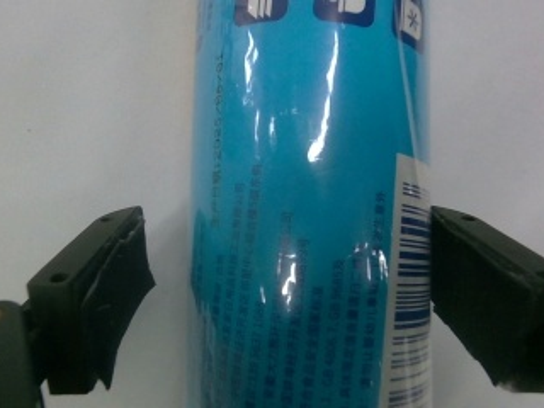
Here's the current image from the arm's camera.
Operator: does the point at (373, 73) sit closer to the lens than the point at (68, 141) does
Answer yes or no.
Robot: Yes
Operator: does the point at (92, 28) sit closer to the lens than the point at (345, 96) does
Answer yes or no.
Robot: No
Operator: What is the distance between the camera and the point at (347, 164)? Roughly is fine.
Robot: It's about 8 cm away.
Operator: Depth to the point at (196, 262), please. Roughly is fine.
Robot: About 7 cm.
